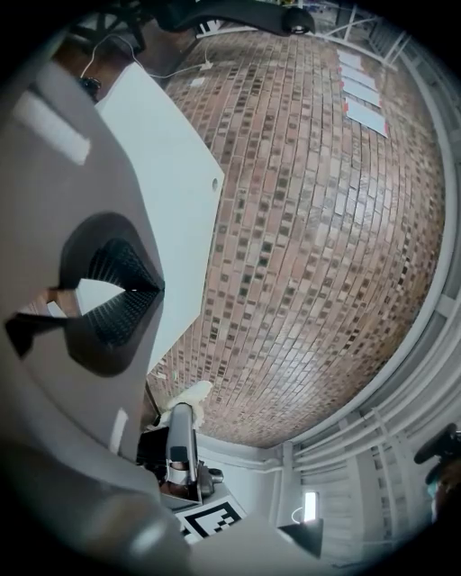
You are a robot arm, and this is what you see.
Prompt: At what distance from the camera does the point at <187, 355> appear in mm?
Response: 1019 mm

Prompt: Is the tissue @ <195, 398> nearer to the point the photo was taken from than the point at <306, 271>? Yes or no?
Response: Yes

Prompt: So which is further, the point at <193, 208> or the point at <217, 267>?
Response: The point at <217, 267>

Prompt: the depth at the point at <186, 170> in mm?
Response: 314 mm

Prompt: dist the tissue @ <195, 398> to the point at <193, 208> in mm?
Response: 511 mm

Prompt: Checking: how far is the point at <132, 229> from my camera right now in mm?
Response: 59 mm

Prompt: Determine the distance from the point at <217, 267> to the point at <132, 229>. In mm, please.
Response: 682 mm

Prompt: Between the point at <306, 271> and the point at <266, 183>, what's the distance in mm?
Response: 480 mm

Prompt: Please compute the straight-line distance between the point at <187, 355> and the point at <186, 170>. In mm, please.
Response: 1169 mm

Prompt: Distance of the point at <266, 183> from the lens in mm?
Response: 550 mm

